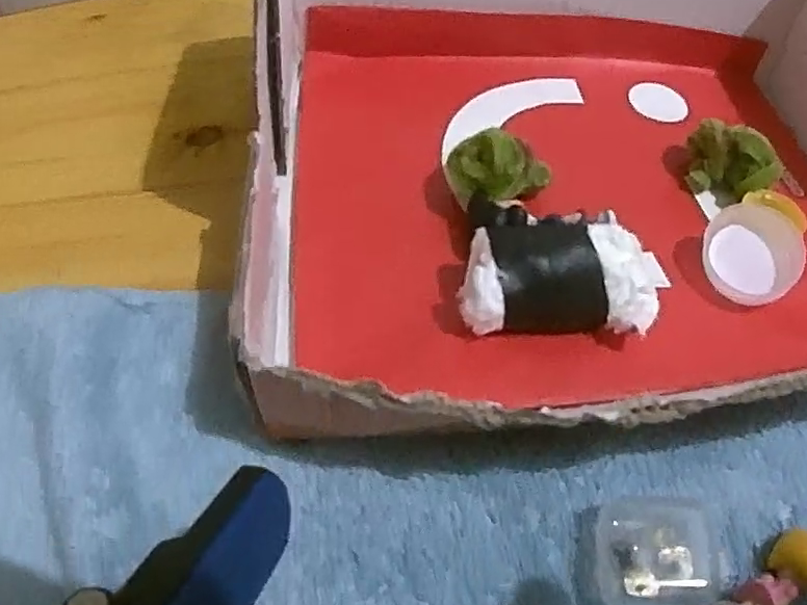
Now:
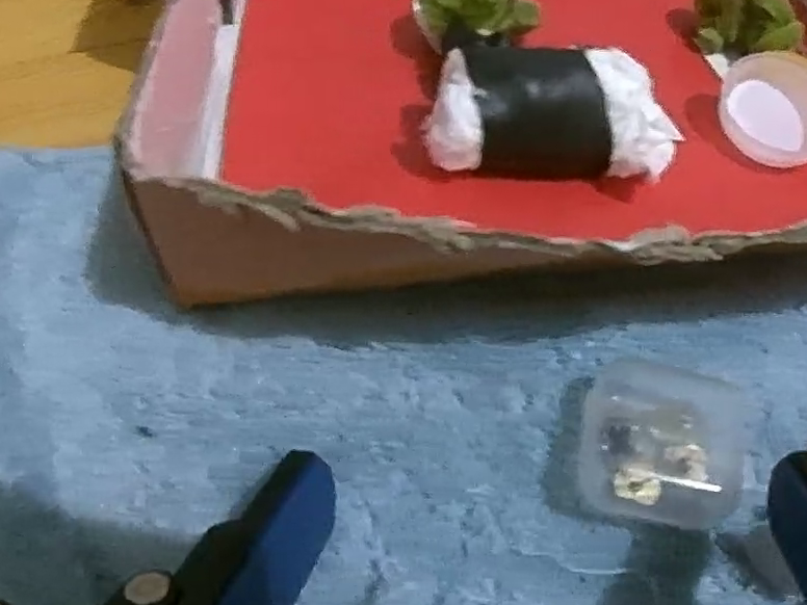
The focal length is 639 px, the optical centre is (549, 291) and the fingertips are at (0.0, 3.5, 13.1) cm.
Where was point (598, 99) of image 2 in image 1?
[596, 270]
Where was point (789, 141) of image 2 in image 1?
[762, 285]
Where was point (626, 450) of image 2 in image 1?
[631, 564]
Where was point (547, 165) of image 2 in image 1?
[555, 324]
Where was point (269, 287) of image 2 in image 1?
[344, 433]
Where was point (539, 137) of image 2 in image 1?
[548, 305]
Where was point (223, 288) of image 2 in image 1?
[306, 430]
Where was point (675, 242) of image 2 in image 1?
[648, 407]
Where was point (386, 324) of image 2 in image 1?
[433, 459]
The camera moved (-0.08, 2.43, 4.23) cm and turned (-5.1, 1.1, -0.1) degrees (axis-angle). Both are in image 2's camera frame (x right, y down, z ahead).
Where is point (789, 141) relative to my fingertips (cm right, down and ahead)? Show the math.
Match in image 1: (762, 285)
Lens distortion: too large to triangulate
Depth: about 19.0 cm
Right of the camera: about 7.7 cm
Down from the camera: about -4.8 cm
From the fingertips = (right, down, depth) - fingertips = (7.7, -4.8, 19.0) - (0.0, 3.5, 13.1) = (7.7, -8.3, 5.9) cm
Between the fingers? no
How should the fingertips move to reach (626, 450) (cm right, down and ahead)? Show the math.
Match in image 1: (631, 564)
Lens distortion: too large to triangulate
Depth: about 13.2 cm
Right of the camera = (x - centre x) * depth / focal length = (626 - 549) * 13.2 / 639 = 1.6 cm
Down from the camera = (y - centre y) * depth / focal length = (450 - 291) * 13.2 / 639 = 3.3 cm
From the fingertips = (right, down, depth) - fingertips = (1.6, 3.3, 13.2) - (0.0, 3.5, 13.1) = (1.6, -0.2, 0.1) cm
Between the fingers? yes
